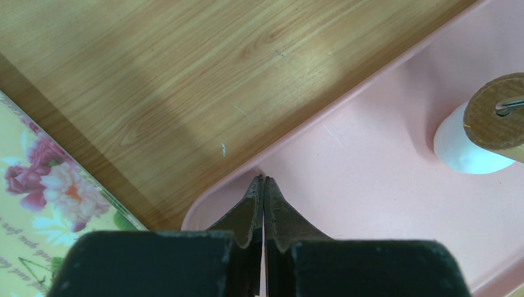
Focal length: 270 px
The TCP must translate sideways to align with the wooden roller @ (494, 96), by 9.8 centimeters to the right.
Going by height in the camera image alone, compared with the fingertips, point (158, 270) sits lower.
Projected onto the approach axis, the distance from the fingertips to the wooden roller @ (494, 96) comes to 0.9 centimeters.
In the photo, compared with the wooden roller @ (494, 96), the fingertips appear lower.
